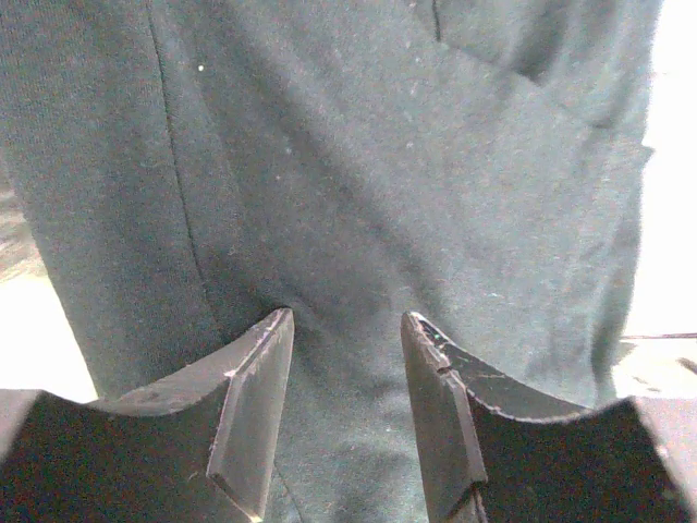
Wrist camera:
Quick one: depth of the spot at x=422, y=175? 15.3 centimeters
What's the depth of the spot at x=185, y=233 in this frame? 12.5 centimeters
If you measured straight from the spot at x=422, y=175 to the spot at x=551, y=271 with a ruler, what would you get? 8.7 centimeters
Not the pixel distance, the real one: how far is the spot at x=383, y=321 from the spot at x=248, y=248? 5.6 centimeters
